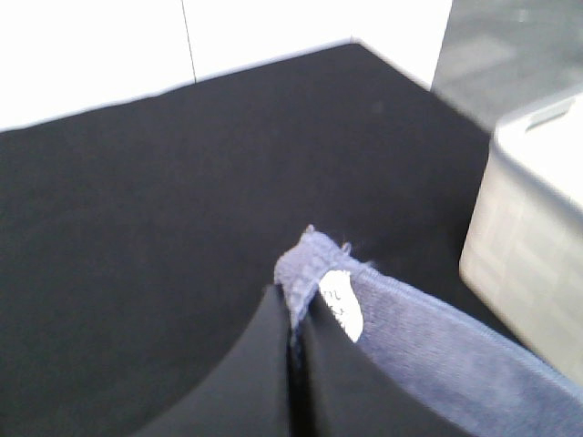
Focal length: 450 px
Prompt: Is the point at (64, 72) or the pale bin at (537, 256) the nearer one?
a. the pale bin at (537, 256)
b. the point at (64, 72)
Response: a

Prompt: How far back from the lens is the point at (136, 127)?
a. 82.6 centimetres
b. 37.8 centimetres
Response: a

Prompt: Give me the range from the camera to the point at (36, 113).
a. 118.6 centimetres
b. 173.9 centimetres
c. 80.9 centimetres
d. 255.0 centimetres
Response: c

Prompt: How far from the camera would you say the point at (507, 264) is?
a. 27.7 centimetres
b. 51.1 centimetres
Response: b

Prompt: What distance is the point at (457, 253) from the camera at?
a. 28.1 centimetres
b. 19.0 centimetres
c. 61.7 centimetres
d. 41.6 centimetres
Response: c

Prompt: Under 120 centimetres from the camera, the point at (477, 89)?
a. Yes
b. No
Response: b

